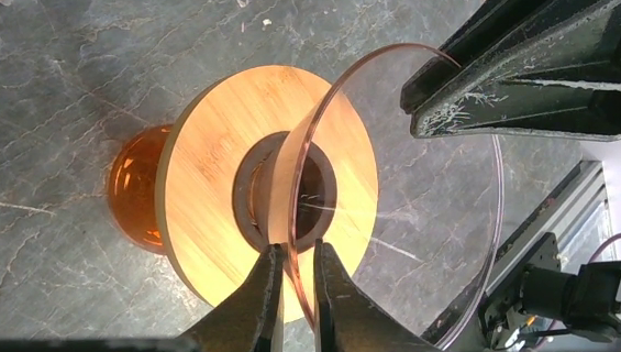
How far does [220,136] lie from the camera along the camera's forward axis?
0.652 ft

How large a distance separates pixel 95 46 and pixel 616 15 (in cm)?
27.7

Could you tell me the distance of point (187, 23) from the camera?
0.338 meters

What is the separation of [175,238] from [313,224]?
60 mm

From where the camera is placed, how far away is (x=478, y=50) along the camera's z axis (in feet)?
0.574

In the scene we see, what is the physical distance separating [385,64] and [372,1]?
11.96 inches

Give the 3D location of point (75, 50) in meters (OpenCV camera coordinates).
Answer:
(-0.145, -0.077, 0.292)

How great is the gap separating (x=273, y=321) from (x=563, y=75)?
13.9cm

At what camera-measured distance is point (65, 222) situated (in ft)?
0.951

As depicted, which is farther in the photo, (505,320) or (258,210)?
(505,320)

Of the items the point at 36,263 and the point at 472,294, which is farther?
the point at 36,263

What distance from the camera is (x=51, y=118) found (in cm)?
28.5

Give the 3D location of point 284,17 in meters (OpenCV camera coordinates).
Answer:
(-0.022, -0.129, 0.390)

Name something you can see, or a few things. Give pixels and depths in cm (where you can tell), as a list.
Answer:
- dripper (210, 171): 19.6 cm
- clear cone (414, 215)

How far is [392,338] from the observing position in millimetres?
76

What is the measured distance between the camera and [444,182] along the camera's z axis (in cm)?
20.3

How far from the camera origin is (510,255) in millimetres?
627

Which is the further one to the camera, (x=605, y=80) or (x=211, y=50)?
(x=211, y=50)
